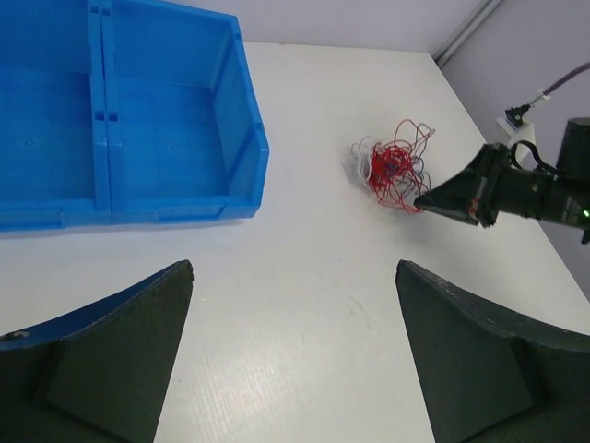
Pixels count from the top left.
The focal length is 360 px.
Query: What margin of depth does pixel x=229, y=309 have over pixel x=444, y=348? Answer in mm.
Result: 297 mm
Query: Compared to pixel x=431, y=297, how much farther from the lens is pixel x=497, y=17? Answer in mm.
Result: 640 mm
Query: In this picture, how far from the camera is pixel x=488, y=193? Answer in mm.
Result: 440 mm
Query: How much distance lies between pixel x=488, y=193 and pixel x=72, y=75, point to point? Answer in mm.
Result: 533 mm
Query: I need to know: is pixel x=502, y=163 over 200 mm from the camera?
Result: Yes
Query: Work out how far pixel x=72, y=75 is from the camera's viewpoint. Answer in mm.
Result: 443 mm
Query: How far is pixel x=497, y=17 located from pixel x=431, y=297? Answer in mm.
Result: 876 mm
